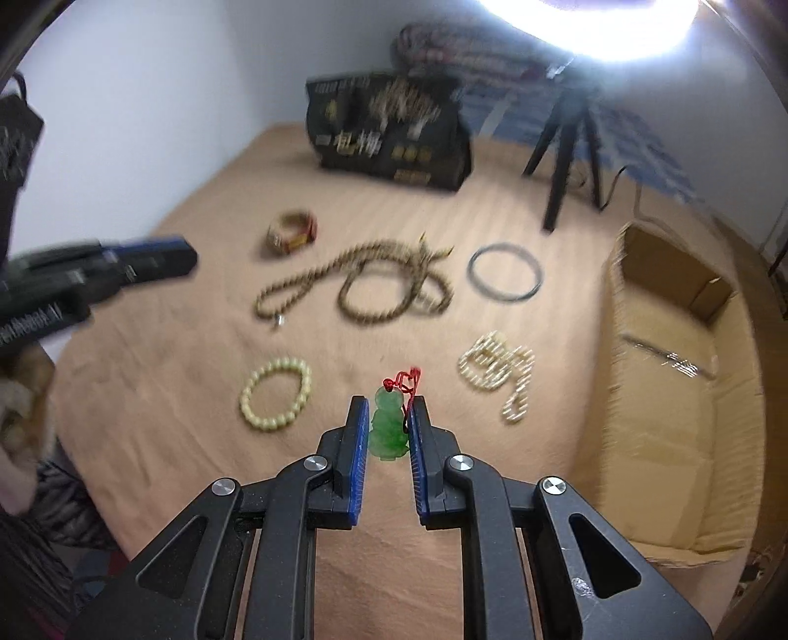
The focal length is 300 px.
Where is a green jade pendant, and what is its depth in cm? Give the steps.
Position in the image: (387, 436)
Edge pixels: (388, 391), (388, 461)
Size in pixels = 461 - 391 = 70 px
Physical size ~ 3.1 cm
Distance = focal length * physical size / size in pixels = 300 * 3.1 / 70 = 13.3 cm
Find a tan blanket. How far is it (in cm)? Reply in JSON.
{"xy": [148, 385], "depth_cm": 23.9}
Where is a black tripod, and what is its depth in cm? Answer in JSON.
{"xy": [570, 110], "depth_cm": 21.4}
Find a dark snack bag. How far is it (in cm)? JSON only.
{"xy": [398, 127], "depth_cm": 31.5}
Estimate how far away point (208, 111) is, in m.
0.41
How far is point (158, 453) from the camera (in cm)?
19.8
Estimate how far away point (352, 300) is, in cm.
26.3
